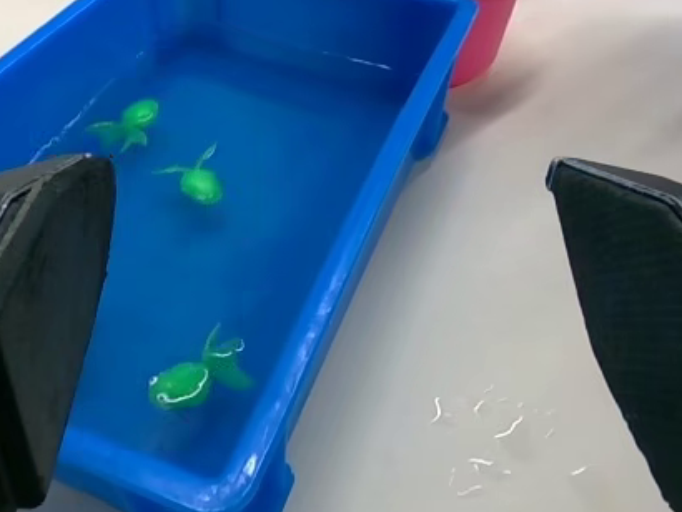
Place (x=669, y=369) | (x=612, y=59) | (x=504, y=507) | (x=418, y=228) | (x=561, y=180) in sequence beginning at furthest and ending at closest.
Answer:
(x=612, y=59) → (x=418, y=228) → (x=504, y=507) → (x=561, y=180) → (x=669, y=369)

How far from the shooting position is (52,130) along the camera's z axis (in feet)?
1.003

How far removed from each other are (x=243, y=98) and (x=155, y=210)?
98 mm

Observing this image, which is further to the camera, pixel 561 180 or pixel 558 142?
pixel 558 142

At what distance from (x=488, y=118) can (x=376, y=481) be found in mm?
229

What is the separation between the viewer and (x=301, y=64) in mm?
380

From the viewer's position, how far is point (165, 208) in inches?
11.61

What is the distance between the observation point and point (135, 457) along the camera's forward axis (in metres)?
0.165

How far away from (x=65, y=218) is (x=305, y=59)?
0.326 metres

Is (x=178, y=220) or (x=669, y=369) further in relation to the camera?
(x=178, y=220)

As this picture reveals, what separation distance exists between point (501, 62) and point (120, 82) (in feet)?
0.786

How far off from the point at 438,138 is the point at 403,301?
0.115m

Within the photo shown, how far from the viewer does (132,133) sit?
0.325 metres

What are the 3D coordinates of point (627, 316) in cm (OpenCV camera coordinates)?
(3.5, 0.7, 8.2)

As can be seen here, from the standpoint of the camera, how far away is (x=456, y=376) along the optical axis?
0.864 ft

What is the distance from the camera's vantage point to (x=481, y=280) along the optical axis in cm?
29.6

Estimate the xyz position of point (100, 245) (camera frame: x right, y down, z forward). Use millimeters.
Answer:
(-35, -2, 91)

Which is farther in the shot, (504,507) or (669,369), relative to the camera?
(504,507)

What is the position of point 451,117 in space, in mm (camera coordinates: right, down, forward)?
(64, -82, 380)

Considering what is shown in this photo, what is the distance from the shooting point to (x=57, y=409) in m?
0.073

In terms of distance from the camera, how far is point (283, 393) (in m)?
0.181

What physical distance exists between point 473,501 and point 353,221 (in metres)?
0.106

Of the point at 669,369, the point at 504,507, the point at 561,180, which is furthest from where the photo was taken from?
the point at 504,507
